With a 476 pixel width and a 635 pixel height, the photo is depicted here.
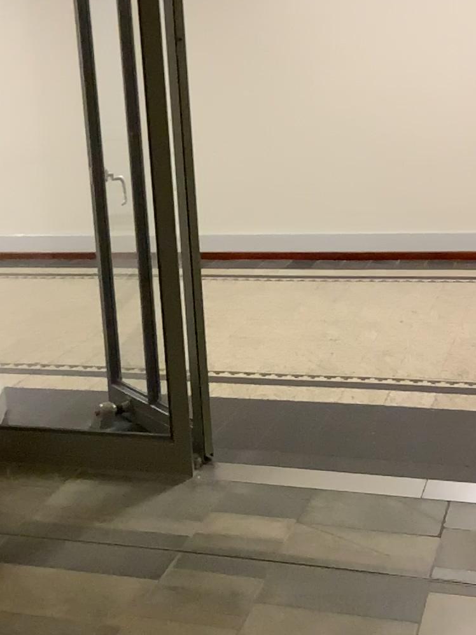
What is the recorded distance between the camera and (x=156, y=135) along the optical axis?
135 inches

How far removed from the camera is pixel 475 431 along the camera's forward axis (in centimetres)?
398

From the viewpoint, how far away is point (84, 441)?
3.95m

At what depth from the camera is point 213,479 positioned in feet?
12.2

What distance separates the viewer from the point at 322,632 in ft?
8.80

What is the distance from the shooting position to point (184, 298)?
3.60m

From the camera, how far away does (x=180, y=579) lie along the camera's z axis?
299cm
